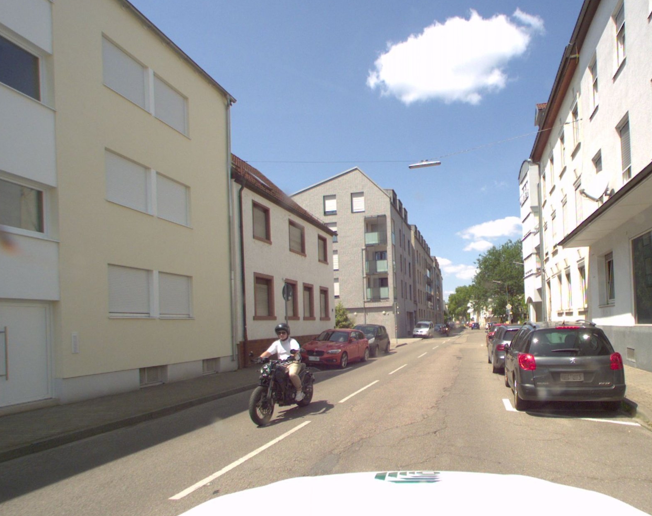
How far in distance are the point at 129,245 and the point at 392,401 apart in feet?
26.0

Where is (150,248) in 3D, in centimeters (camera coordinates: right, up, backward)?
(-452, 15, -1202)

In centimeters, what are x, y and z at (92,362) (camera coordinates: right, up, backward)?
(-513, -240, -999)

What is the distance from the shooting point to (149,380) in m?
11.6

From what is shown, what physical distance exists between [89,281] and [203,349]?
162 inches

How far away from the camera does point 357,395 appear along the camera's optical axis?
797cm

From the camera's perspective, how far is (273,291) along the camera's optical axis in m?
17.6

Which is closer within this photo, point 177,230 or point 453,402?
point 453,402

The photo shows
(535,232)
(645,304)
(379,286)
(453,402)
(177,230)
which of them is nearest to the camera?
(453,402)

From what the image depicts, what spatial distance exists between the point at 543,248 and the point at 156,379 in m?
21.3

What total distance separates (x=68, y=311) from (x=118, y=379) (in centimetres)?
201

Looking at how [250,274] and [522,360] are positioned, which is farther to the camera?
[250,274]

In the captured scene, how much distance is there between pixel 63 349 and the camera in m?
9.48

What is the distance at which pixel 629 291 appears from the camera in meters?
9.69

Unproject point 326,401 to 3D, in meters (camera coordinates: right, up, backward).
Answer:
(0.04, -2.72, -7.56)

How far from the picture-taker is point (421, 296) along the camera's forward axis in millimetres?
60924

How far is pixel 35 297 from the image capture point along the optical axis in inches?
370

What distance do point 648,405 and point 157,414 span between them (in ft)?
27.3

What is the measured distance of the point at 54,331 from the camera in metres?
9.56

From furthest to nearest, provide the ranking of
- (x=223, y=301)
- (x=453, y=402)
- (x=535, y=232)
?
(x=535, y=232) → (x=223, y=301) → (x=453, y=402)

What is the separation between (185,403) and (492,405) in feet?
20.1

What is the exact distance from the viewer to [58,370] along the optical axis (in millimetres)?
9391

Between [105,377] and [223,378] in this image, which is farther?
[223,378]
